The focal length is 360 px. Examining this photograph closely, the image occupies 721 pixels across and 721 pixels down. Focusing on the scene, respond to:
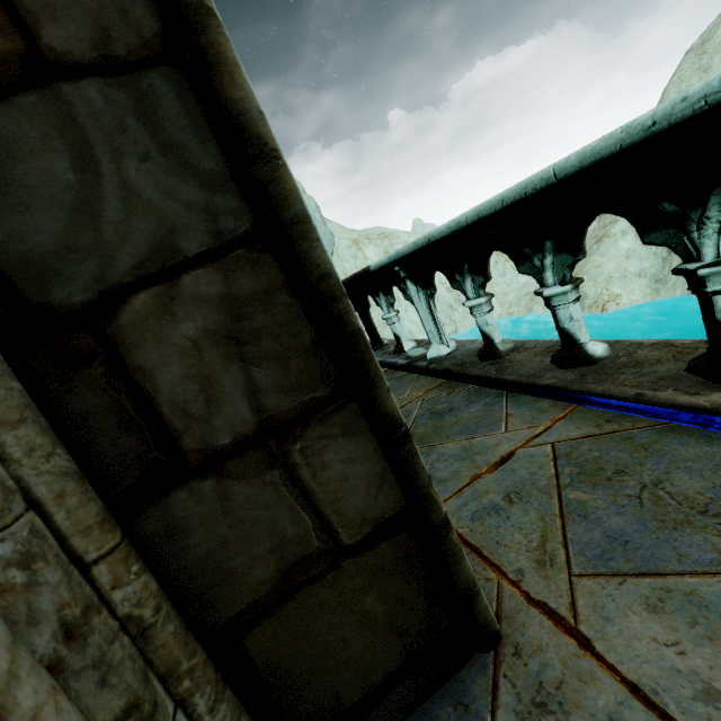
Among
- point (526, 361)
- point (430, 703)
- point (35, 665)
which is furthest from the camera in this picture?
point (526, 361)

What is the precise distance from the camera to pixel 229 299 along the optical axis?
0.91 meters

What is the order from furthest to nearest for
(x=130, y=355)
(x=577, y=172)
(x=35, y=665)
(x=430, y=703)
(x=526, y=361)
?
(x=526, y=361) → (x=577, y=172) → (x=430, y=703) → (x=130, y=355) → (x=35, y=665)

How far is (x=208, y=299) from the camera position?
0.88 metres

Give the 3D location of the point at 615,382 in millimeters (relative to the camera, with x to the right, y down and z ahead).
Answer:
(1505, 130, 2127)

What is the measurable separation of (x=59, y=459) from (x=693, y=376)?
258cm

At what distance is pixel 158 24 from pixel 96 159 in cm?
34

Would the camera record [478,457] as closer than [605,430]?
No

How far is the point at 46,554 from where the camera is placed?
1.94 ft

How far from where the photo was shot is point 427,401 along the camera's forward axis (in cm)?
342

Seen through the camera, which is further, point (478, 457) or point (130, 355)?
point (478, 457)

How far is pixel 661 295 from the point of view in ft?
57.5

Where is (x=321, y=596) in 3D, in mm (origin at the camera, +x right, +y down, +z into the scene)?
(-110, 667, 1019)

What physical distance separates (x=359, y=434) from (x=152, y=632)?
61cm

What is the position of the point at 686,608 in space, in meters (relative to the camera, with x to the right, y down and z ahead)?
(0.98, 0.75, 1.08)

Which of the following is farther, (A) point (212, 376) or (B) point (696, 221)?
(B) point (696, 221)

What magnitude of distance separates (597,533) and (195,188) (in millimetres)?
1822

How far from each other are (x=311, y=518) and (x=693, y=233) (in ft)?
6.73

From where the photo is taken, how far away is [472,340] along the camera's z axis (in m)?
4.17

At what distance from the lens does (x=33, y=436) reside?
0.63 meters

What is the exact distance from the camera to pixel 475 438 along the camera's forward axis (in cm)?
246

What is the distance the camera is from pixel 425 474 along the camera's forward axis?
1.09 metres

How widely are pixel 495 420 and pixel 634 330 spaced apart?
19.4 meters
